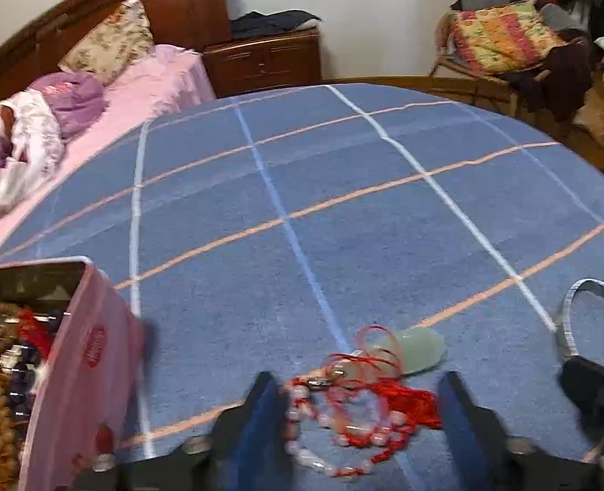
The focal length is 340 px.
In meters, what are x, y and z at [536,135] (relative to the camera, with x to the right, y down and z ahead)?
(0.192, -0.102, 0.226)

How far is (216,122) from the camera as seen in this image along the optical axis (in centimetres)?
28.4

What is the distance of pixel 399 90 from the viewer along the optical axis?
29.4 cm

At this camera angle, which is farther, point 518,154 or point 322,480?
point 518,154

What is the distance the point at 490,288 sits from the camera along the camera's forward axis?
5.51 inches

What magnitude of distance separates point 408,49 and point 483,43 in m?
0.833

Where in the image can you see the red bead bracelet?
(353,412)

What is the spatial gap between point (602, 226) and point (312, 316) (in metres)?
0.189

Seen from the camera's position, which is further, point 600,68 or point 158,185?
point 600,68

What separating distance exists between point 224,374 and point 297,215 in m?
0.096

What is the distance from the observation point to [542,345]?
115 mm

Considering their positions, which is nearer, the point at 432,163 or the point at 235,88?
the point at 432,163

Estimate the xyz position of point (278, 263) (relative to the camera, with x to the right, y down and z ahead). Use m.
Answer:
(-0.012, 0.009, 0.167)

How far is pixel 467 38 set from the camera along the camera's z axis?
1.021 m

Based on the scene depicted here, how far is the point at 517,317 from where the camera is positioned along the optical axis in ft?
0.416

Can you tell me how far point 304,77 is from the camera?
143.9 centimetres

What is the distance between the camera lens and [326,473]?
0.317 feet

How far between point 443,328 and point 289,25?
1641 millimetres
